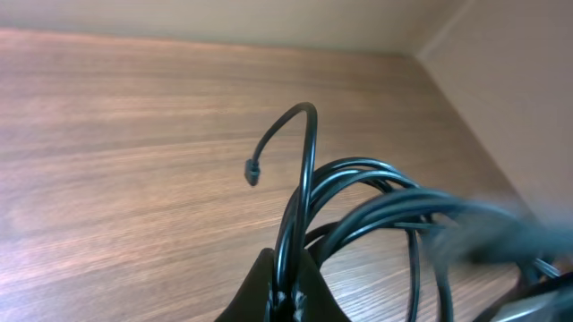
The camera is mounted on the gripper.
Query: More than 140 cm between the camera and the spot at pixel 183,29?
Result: No.
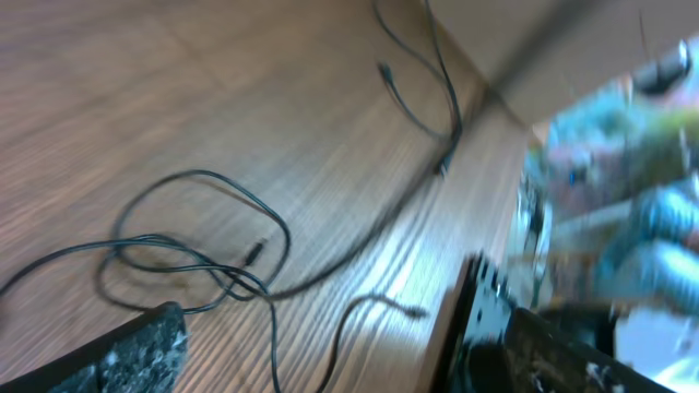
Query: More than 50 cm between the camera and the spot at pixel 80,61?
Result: No.
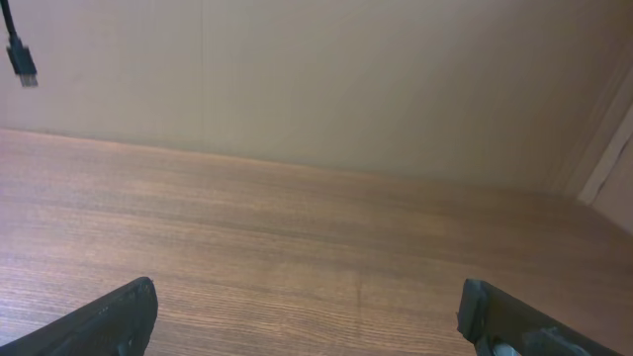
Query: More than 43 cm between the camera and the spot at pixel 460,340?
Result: No.
